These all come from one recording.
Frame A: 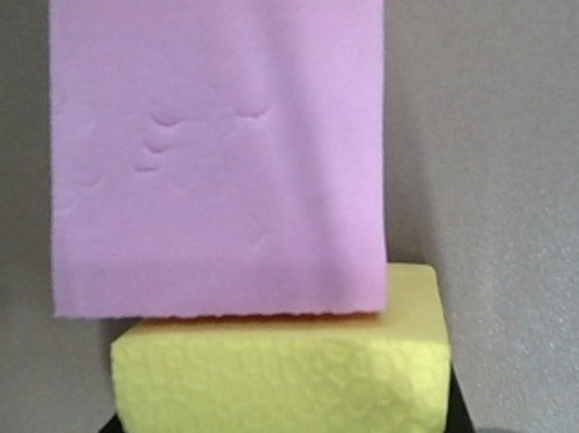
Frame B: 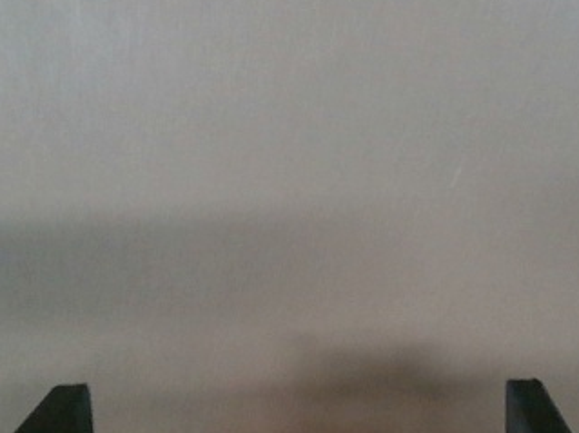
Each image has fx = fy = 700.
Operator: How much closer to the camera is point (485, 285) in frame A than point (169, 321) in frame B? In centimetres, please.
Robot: 5.3 cm
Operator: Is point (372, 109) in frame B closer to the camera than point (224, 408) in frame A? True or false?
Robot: false
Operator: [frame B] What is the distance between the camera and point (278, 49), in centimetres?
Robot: 21.4 cm
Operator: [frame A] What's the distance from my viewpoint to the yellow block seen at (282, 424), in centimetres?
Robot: 12.7 cm
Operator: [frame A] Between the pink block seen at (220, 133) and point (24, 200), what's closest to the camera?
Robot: the pink block seen at (220, 133)
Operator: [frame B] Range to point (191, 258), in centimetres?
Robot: 23.1 cm
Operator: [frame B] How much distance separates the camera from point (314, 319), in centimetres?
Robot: 22.6 cm
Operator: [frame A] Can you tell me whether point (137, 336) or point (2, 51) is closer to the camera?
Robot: point (137, 336)
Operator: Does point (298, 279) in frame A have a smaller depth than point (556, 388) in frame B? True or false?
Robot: true
